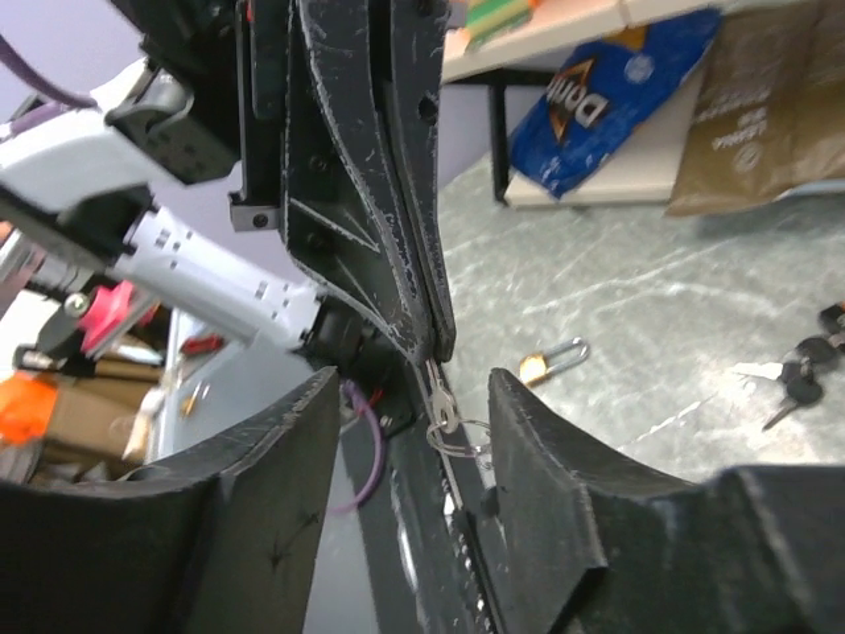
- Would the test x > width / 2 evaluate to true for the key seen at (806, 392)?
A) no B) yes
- B)
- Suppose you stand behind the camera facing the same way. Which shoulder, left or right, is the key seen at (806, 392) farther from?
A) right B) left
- B)
